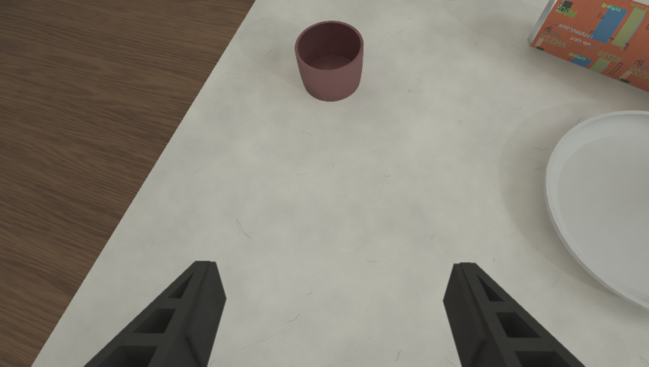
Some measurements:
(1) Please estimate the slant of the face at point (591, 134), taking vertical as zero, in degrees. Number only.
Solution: 57
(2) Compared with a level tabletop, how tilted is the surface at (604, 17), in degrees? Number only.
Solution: 31
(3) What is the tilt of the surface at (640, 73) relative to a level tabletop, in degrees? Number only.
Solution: 90
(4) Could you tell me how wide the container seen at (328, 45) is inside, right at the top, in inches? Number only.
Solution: 2
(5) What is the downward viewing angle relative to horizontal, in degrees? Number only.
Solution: 65
